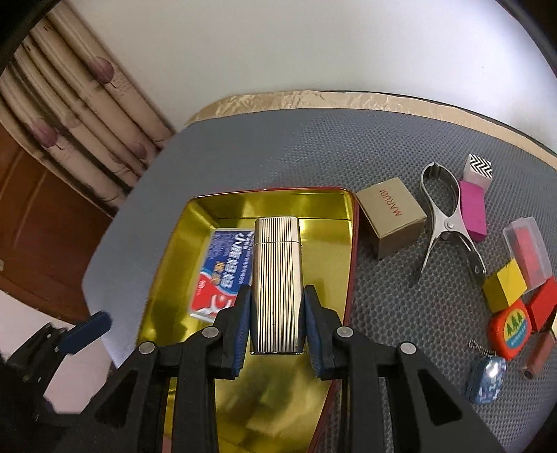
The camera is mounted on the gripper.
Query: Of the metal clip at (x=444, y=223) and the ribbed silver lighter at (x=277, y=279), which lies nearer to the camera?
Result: ribbed silver lighter
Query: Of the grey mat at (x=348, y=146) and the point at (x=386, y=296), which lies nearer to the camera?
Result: point at (x=386, y=296)
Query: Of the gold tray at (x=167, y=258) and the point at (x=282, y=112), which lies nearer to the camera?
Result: gold tray at (x=167, y=258)
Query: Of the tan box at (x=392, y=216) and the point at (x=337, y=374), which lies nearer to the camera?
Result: point at (x=337, y=374)
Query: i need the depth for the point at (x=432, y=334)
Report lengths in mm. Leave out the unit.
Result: 121
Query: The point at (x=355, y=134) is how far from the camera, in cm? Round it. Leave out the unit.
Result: 25
